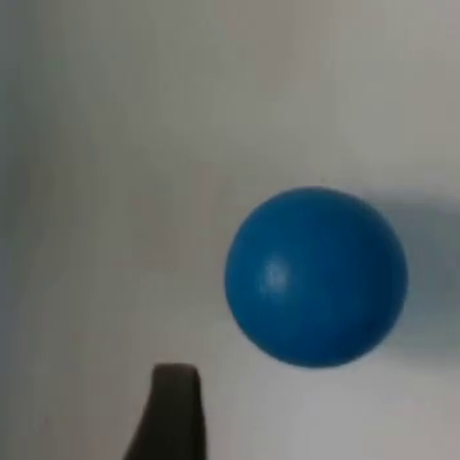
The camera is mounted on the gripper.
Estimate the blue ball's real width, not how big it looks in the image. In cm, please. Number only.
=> 4.3
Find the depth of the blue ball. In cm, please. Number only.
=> 18.2
